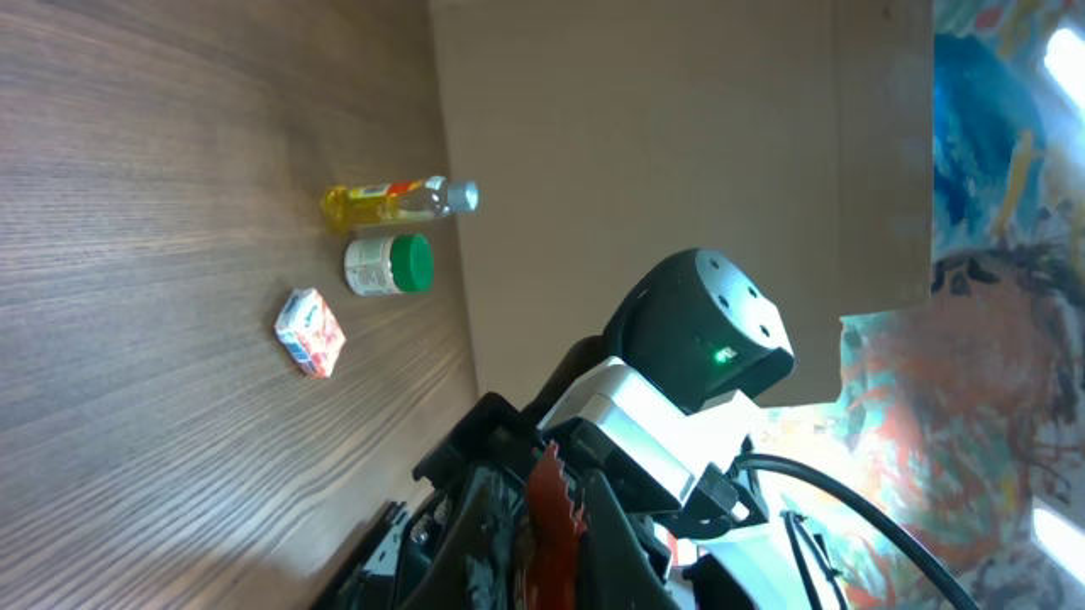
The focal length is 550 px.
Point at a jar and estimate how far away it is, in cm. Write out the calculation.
Location: (390, 265)
Endpoints: (345, 268), (433, 262)
Size in pixels = sqrt((433 - 345)^2 + (268 - 262)^2) = 88 px
True size: about 9.7 cm
Distance = focal length * true size / size in pixels = 550 * 9.7 / 88 = 60.6 cm
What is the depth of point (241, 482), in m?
0.443
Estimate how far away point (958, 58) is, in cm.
166.6
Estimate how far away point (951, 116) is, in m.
1.701
